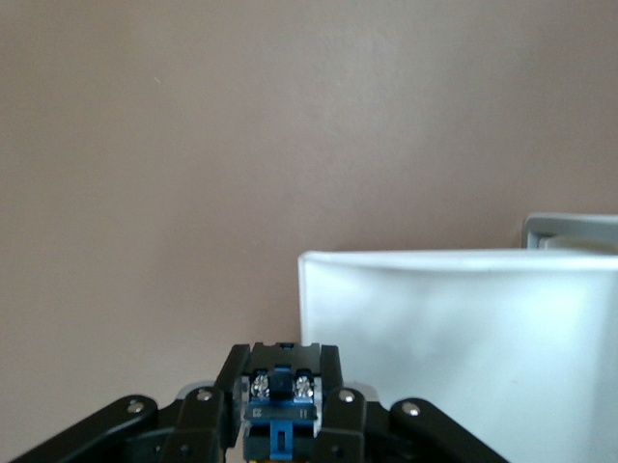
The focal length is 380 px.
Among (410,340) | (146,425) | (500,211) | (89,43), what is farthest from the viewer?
(89,43)

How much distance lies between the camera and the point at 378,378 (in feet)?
0.933

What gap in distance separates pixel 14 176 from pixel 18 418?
24.6cm

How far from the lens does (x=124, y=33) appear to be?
32.8 cm

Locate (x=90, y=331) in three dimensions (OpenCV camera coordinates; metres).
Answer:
(-0.215, 0.096, 0.360)

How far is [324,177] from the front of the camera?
1.036ft

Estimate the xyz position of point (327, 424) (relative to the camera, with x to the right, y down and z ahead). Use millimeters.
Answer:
(4, 51, 100)

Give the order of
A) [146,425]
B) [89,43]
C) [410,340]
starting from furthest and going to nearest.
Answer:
[89,43], [410,340], [146,425]

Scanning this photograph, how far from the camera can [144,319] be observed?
1.152 ft

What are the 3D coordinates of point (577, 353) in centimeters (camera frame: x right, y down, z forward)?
(19.3, 8.7, 26.8)

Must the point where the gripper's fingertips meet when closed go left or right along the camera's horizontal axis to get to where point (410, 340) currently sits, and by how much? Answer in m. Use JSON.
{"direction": "right", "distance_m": 0.085}

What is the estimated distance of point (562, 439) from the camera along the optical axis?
11.14 inches

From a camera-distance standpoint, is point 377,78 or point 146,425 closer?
point 146,425

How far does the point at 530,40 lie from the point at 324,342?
0.912 ft

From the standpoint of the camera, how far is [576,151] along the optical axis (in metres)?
0.287

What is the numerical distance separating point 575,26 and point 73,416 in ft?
1.844

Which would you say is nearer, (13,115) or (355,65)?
(355,65)

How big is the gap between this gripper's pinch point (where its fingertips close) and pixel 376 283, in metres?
0.124

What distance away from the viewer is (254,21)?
1.021 feet

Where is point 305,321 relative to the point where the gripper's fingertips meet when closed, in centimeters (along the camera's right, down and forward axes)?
(0.7, 0.5, 10.8)

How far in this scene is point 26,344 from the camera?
37.1 centimetres

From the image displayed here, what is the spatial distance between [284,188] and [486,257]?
16.7 cm

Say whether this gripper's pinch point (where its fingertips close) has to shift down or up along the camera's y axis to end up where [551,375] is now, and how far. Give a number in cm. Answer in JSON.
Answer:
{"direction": "down", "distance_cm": 4.6}

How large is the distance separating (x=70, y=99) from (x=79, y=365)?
10.03 inches

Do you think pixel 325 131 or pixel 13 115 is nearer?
pixel 325 131

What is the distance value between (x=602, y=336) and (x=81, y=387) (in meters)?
0.455

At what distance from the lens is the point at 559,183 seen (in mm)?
291
